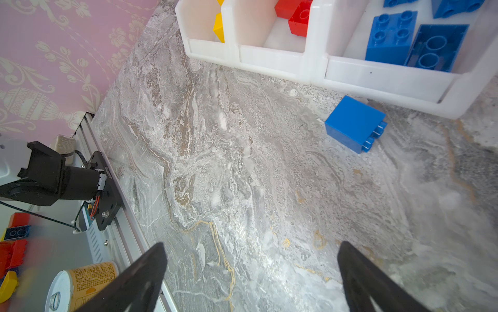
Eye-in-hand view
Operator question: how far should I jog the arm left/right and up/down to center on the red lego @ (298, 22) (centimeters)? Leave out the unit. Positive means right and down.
[6.7, -12.7]

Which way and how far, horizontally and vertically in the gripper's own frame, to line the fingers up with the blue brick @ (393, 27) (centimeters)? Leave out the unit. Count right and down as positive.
[12.9, -11.0]

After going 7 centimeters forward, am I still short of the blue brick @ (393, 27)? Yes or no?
Yes

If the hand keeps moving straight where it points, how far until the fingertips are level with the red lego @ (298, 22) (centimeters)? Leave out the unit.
21.8

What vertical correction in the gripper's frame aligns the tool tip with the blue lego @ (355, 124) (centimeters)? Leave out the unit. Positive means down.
-3.7

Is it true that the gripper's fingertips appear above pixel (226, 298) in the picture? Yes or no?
Yes

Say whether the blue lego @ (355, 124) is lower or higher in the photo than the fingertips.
Higher

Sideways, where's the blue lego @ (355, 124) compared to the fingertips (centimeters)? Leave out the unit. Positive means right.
9.7

